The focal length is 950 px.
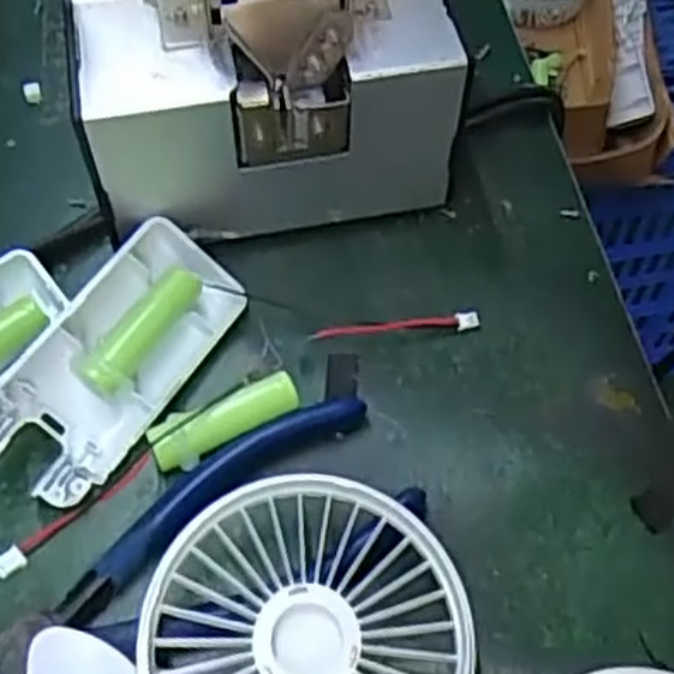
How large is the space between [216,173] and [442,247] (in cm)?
9.2

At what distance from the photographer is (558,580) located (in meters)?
0.294

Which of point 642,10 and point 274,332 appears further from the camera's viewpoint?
point 642,10

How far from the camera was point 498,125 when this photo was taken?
0.376 m

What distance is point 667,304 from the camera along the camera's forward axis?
1.008 metres

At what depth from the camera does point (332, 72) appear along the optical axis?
0.942 feet

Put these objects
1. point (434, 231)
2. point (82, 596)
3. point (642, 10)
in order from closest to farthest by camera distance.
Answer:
point (82, 596), point (434, 231), point (642, 10)

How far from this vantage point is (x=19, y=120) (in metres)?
0.378

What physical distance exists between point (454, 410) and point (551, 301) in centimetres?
5.9

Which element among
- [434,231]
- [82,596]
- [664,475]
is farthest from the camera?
[434,231]

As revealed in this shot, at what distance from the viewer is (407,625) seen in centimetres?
27.4

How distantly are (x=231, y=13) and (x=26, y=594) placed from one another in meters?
0.182

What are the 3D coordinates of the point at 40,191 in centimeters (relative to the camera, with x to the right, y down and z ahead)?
(-11.6, -5.7, 36.5)

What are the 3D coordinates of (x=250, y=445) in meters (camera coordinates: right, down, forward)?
(-0.027, 0.033, 0.303)

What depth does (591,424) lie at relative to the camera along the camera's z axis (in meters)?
0.314

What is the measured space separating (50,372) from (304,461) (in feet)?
0.285

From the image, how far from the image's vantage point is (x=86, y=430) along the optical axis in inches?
12.31

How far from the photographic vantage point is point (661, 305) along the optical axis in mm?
1012

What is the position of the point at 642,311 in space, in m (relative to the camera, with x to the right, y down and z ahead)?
(0.325, -0.029, 1.015)

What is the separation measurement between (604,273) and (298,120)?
0.426 feet

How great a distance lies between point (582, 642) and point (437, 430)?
75mm

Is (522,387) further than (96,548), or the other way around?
(522,387)

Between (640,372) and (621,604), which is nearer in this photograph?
(621,604)
